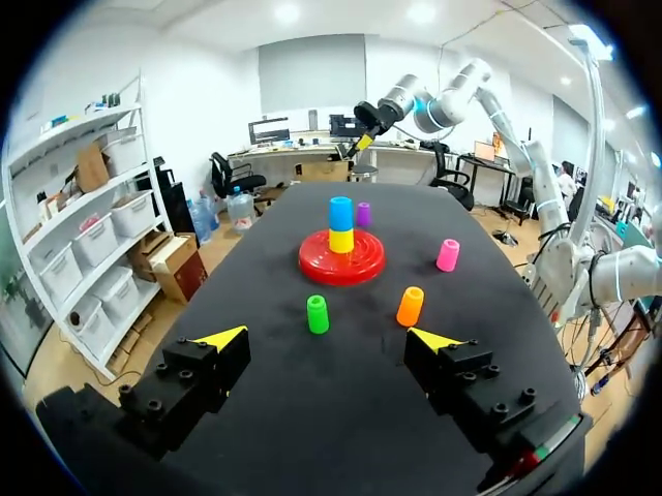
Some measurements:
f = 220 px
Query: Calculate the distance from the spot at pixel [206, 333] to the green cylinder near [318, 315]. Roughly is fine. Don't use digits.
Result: nineteen centimetres
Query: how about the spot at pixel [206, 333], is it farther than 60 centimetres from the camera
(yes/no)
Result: no
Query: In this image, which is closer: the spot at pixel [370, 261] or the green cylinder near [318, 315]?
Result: the green cylinder near [318, 315]
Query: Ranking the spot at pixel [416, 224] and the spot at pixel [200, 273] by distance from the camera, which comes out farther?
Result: the spot at pixel [200, 273]
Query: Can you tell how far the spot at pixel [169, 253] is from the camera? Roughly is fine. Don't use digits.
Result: one hundred eleven centimetres
